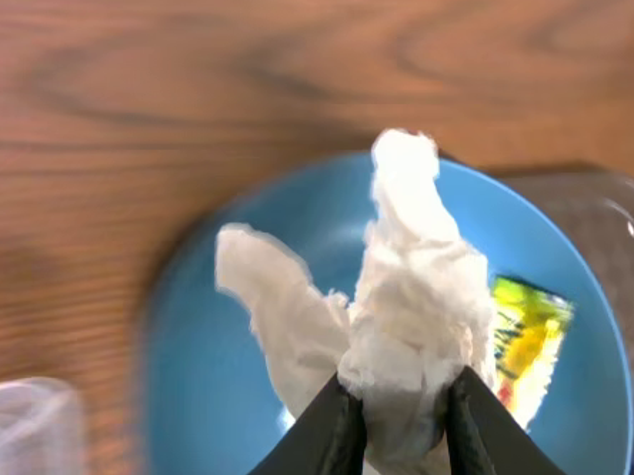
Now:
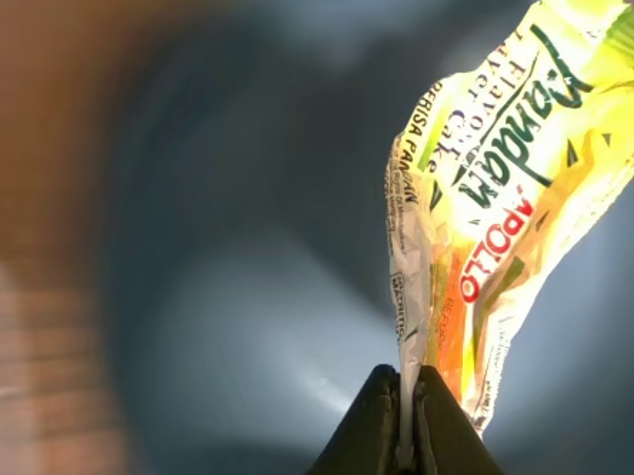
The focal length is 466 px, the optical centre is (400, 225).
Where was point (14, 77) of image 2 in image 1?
[90, 263]
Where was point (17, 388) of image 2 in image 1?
out of view
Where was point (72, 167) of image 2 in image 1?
[121, 321]
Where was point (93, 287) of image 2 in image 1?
[130, 408]
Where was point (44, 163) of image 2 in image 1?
[104, 320]
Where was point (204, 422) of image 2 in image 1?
out of view
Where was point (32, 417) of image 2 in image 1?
out of view
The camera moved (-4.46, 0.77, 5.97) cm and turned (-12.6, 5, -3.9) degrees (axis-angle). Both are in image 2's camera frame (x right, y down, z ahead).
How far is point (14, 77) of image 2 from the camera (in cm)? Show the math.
Same point in image 1: (90, 263)
Lens distortion: small
Without the rotation = (90, 263) rotated by (12.6, -5, 3.9) degrees = (25, 135)
Parallax in y = 135 - 77 = 58 px
Pixels from centre = 135 - 225 = -90 px
Depth = (focal length * move down - pixels from centre * move ahead) / parallax = (466 * 0.77 - (-90) * 5.97) / 58 = (358.82 - (-537.3)) / 58 = 896.12 / 58 = 15.5 cm
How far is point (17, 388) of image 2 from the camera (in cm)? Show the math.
Same point in image 1: out of view, so can't triangulate
Depth by eye: about 13.8 cm
